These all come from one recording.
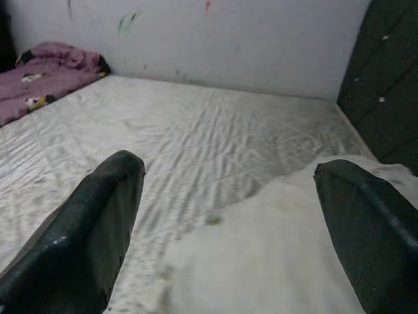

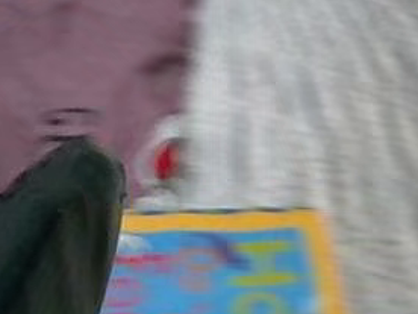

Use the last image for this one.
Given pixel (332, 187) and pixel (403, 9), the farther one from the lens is pixel (403, 9).
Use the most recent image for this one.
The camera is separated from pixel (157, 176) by 47 cm.
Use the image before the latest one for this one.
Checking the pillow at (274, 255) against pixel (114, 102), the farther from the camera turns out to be pixel (114, 102).
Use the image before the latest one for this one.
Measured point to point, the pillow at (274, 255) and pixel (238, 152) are 53 cm apart.
